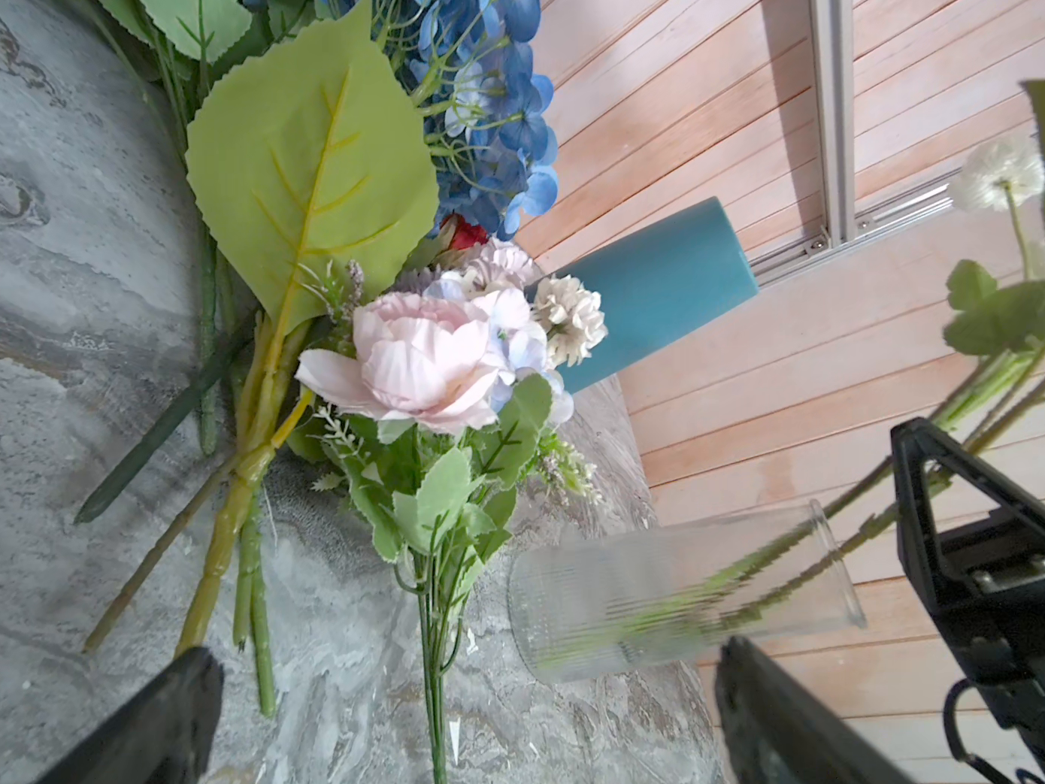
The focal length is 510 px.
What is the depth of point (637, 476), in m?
0.75
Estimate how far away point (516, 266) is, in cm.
26.7
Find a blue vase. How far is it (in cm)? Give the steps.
Location: (671, 276)
Edges: (616, 241), (667, 344)
Span in the image = sqrt((667 - 616)^2 + (344 - 241)^2) = 115 px
True span: about 8.0 cm
Depth = focal length * true span / span in the image = 510 * 8.0 / 115 = 35.5 cm
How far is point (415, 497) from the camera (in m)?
0.18
